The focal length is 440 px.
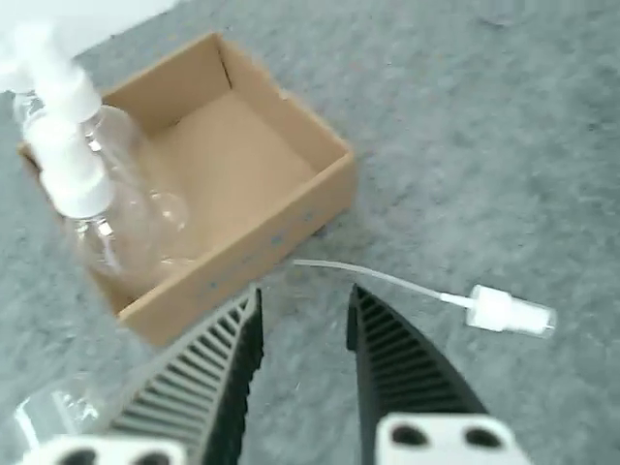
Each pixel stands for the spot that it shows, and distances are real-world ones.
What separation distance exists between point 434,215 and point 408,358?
231mm

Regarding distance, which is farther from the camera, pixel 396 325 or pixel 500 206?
pixel 500 206

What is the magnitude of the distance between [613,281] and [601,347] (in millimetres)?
46

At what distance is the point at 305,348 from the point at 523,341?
0.444 ft

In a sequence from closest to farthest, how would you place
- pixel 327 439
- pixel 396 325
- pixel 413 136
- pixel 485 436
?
pixel 485 436 < pixel 396 325 < pixel 327 439 < pixel 413 136

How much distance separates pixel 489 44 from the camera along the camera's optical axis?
15.16 inches

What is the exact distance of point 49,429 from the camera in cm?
26.9

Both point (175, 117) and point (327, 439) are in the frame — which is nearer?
point (327, 439)

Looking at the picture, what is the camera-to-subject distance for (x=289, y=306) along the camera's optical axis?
28.9cm

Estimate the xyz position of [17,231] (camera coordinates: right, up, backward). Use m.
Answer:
(-0.226, 0.008, -0.339)

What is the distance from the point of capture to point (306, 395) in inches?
10.57

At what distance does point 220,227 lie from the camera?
12.91 inches

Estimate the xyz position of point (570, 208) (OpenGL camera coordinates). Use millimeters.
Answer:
(182, 23, -307)

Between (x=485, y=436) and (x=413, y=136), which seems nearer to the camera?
(x=485, y=436)

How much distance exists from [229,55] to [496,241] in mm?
247

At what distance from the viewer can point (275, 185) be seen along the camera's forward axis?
0.339 meters

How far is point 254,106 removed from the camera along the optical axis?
365 mm

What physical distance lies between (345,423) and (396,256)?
0.114 meters

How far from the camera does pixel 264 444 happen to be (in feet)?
0.856

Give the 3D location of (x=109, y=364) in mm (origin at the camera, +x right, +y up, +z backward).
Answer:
(-128, -79, -281)

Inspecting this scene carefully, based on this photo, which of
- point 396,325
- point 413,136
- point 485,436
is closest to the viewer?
point 485,436

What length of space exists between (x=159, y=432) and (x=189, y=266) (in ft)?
0.594

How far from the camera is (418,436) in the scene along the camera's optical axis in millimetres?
74
